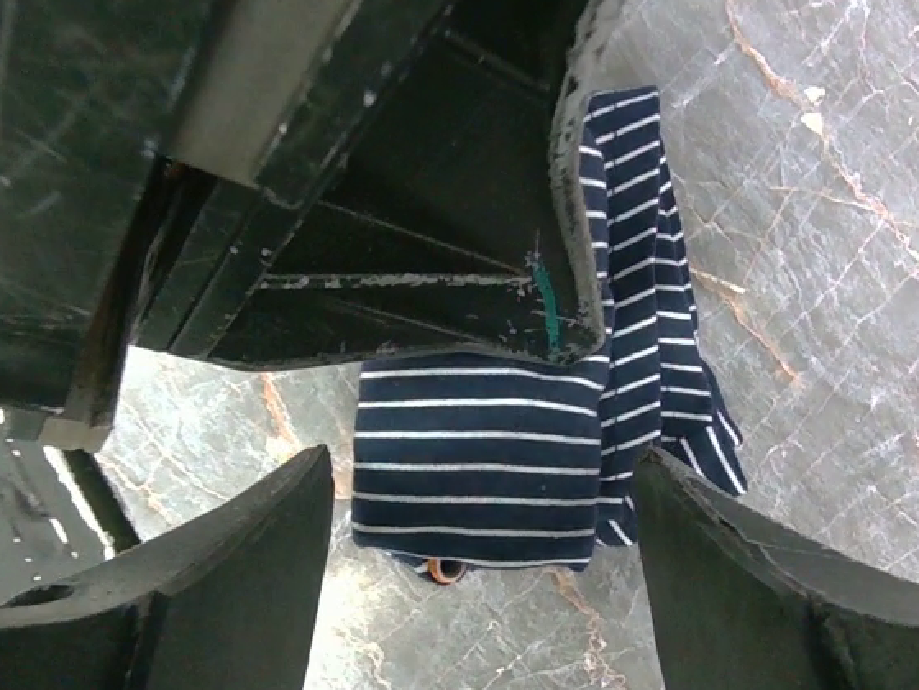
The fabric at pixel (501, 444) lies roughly 9mm from the fingertips.
